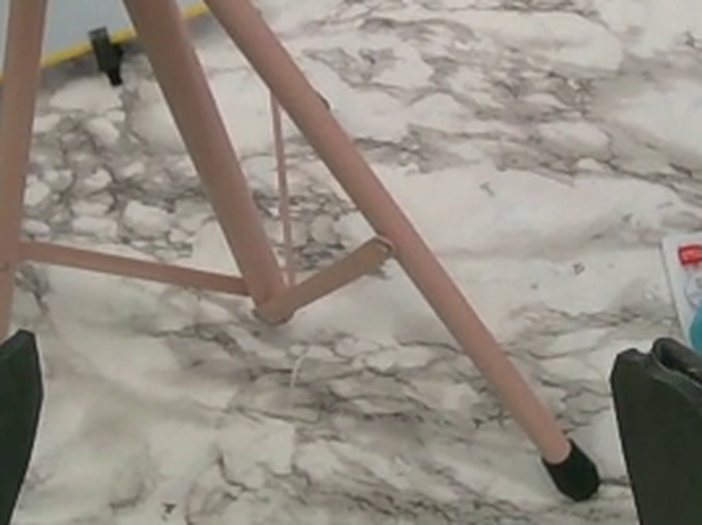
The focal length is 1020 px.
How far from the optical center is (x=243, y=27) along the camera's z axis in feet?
1.153

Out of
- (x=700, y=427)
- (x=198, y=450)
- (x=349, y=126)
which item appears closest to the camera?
(x=700, y=427)

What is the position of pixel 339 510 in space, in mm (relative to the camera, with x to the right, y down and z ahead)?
(-5, 116, 481)

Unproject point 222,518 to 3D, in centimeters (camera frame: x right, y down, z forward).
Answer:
(-6.1, 12.2, 49.0)

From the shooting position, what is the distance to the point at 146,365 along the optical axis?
0.559m

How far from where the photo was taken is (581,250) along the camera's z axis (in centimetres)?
55.1

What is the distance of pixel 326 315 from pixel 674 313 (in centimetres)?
18.2

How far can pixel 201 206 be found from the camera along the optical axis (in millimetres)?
631

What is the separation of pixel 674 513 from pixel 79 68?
2.274 ft

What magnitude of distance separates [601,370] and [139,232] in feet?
0.956

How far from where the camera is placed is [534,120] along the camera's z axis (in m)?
0.623

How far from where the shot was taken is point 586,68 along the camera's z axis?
644 millimetres

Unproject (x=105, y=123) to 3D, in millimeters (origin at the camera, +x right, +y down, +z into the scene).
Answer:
(-169, -96, 703)

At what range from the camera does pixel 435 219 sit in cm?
58.6

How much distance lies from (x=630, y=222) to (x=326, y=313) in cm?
17.4

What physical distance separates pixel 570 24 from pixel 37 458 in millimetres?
428

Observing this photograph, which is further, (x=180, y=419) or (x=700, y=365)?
(x=180, y=419)

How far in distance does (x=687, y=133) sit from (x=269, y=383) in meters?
0.283

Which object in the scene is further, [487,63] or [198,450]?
[487,63]

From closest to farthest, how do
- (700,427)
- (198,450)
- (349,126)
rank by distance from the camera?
(700,427) < (198,450) < (349,126)

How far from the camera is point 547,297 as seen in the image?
1.758 ft

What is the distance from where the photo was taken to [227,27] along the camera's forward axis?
1.154ft

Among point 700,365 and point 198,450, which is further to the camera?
point 198,450
